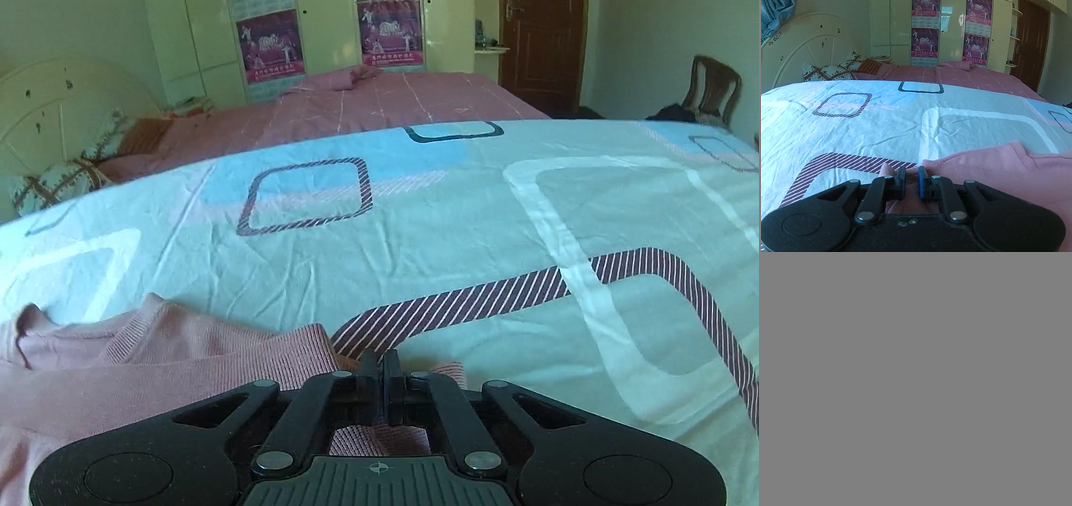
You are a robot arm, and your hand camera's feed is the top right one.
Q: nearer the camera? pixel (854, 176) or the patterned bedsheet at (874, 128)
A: Pixel (854, 176) sits closer.
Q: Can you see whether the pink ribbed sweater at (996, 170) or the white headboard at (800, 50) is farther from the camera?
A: The white headboard lies farther out.
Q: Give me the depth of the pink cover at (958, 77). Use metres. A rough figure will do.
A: 1.24m or so.
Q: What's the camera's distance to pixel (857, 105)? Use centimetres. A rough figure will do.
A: Looks like 29cm.
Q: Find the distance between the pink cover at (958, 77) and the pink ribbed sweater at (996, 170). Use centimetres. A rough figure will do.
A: My estimate is 120cm.
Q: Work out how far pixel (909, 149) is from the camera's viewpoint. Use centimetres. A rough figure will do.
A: The depth is 20cm.
